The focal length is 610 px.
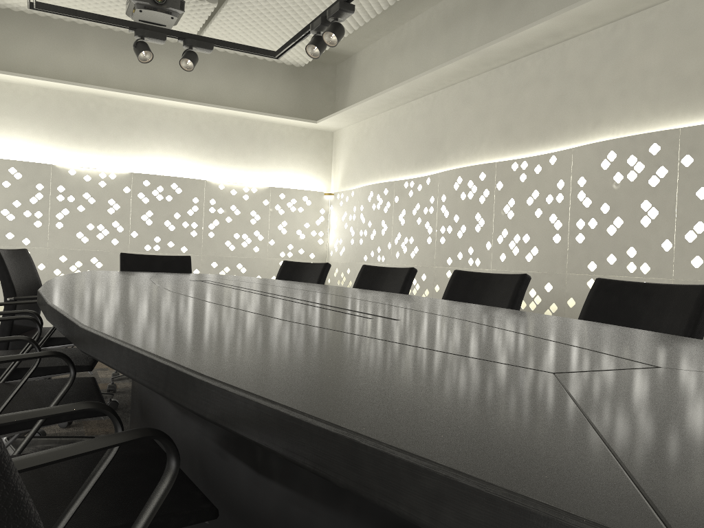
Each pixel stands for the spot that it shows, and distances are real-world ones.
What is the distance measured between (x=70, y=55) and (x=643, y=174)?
4352 millimetres

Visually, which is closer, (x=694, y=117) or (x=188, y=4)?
(x=694, y=117)

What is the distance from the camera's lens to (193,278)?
9.08 feet

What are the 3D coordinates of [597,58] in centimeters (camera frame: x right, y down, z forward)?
(126, -105, 312)

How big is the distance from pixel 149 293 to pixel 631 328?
1210mm

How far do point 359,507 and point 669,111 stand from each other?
2572 millimetres

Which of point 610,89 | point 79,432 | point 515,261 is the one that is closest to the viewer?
point 79,432

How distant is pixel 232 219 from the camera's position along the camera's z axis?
5.38 meters

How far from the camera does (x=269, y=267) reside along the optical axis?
5.55 m

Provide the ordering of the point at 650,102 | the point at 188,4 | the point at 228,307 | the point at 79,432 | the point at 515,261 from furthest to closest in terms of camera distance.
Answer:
the point at 188,4
the point at 515,261
the point at 650,102
the point at 79,432
the point at 228,307

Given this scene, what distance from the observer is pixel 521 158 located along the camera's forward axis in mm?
3513

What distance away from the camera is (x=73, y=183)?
480cm

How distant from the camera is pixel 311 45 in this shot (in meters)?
3.32

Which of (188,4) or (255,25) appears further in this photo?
(255,25)

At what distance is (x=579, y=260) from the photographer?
10.1ft

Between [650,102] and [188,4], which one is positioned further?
[188,4]

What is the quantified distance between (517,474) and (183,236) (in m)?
5.11

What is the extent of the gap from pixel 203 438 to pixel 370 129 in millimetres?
4292

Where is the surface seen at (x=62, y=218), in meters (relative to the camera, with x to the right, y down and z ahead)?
(-2.26, -0.36, 4.77)

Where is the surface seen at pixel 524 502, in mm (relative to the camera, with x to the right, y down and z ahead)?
(87, 120, 306)

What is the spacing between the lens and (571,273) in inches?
123

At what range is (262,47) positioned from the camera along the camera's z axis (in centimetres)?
503

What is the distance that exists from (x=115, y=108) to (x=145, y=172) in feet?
1.86
